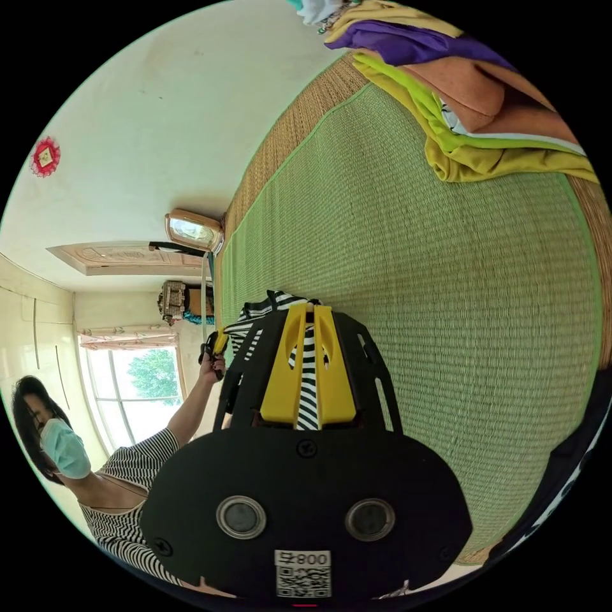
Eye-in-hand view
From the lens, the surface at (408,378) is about 149mm away.
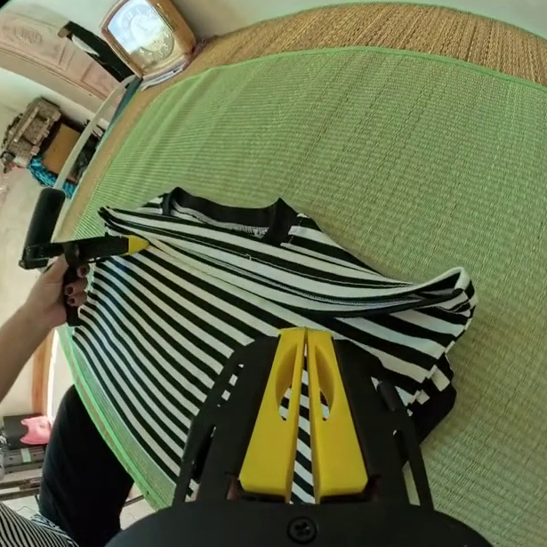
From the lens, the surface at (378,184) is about 216mm away.
